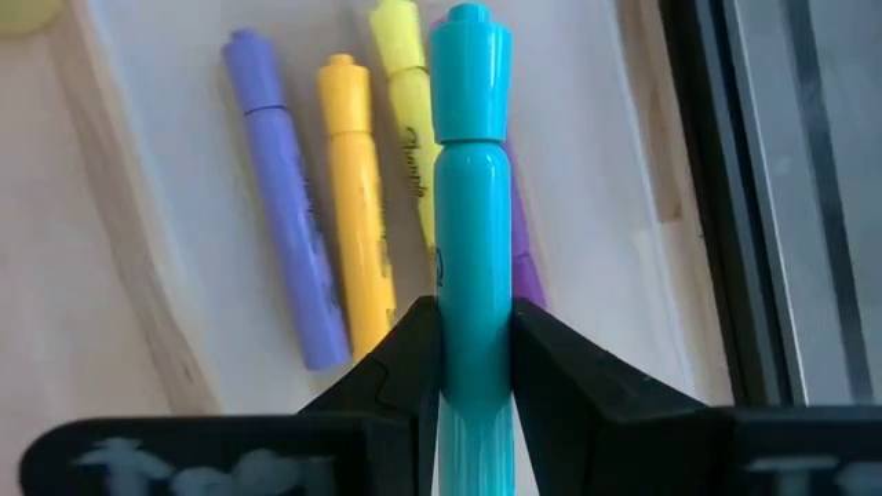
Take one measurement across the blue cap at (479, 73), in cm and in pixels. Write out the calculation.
True span ≈ 1.6 cm
Opposite edges: (430, 73), (509, 73)
Span in the image = 509 − 430 = 79 px
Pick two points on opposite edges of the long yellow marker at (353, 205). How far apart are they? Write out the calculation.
True span ≈ 1.7 cm
Opposite edges: (335, 208), (380, 203)
Span in the image = √((380 − 335)² + (208 − 203)²) = 45 px
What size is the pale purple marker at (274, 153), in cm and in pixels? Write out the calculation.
True span ≈ 12.4 cm
Opposite edges: (242, 31), (331, 366)
Span in the image = √((331 − 242)² + (366 − 31)²) = 347 px
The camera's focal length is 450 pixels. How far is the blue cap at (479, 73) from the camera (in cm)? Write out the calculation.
Depth = focal length × true span / span in the image = 450 × 1.6 / 79 = 9.1 cm
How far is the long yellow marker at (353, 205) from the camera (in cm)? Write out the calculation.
Depth = focal length × true span / span in the image = 450 × 1.7 / 45 = 17.0 cm
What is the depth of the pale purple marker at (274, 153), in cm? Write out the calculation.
Depth = focal length × true span / span in the image = 450 × 12.4 / 347 = 16.1 cm
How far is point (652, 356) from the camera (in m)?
0.210
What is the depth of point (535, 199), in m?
0.194
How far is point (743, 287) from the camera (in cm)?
20.7
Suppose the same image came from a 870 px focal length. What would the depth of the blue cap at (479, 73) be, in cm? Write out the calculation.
Depth = focal length × true span / span in the image = 870 × 1.6 / 79 = 17.6 cm
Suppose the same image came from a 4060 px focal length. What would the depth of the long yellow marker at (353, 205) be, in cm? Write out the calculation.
Depth = focal length × true span / span in the image = 4060 × 1.7 / 45 = 153.4 cm
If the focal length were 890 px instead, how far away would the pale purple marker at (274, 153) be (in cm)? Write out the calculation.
Depth = focal length × true span / span in the image = 890 × 12.4 / 347 = 31.8 cm
